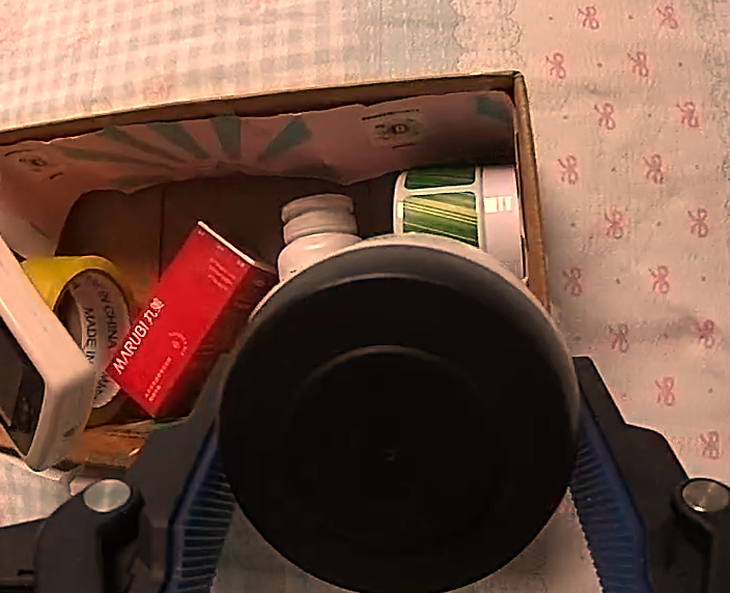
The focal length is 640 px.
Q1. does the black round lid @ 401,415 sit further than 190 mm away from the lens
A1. No.

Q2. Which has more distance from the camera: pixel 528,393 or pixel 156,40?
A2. Pixel 156,40.

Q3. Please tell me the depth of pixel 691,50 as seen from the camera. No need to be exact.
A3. 304 mm.

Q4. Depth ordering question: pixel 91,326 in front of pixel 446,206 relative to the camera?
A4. No.

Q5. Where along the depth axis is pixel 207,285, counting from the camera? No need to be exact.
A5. 328 mm.

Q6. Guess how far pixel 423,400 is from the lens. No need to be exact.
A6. 79 mm.

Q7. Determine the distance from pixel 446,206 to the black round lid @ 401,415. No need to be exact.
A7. 201 mm.

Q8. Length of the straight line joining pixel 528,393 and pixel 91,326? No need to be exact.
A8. 314 mm.

